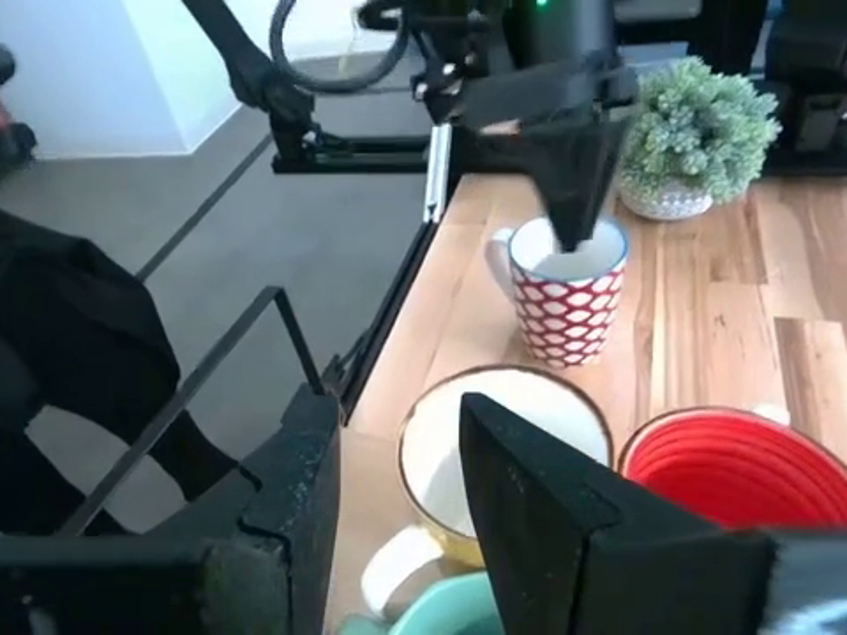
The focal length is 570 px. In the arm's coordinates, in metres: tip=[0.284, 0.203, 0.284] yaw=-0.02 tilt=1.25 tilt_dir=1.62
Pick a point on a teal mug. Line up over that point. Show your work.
Teal mug: pixel (454, 607)
Where the gripper would land: below the image
Gap right in the image ~ -0.004 m
Gap up in the image ~ 0.032 m
Image right, in the arm's axes = (cos(yaw), sin(yaw)) = (cos(-0.02), sin(-0.02)) = (1.000, -0.020)
Image up, in the arm's axes = (-sin(yaw), cos(yaw)) = (0.020, 1.000)
Move = gap right * image right + gap up * image up = -0.004 * (1.000, -0.020) + 0.032 * (0.020, 1.000) = (-0.003, 0.032) m
Goal = tip + move = (0.284, 0.203) + (-0.003, 0.032) = (0.281, 0.235) m
Distance to move = sqrt((-0.003)**2 + 0.032**2) = 0.032 m
Lined up already (within 0.02 m)? 0.032 >= 0.02, so no
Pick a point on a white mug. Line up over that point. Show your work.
White mug: pixel (528, 390)
Where the gripper would land: below the image
Gap right in the image ~ 0.046 m
Gap up in the image ~ 0.114 m
Image right, in the arm's axes = (cos(yaw), sin(yaw)) = (cos(-0.02), sin(-0.02)) = (1.000, -0.020)
Image up, in the arm's axes = (-sin(yaw), cos(yaw)) = (0.020, 1.000)
Move = gap right * image right + gap up * image up = 0.046 * (1.000, -0.020) + 0.114 * (0.020, 1.000) = (0.048, 0.113) m
Goal = tip + move = (0.284, 0.203) + (0.048, 0.113) = (0.332, 0.316) m
Distance to move = sqrt(0.048**2 + 0.113**2) = 0.123 m
Lined up already (within 0.02 m)? 0.123 >= 0.02, so no
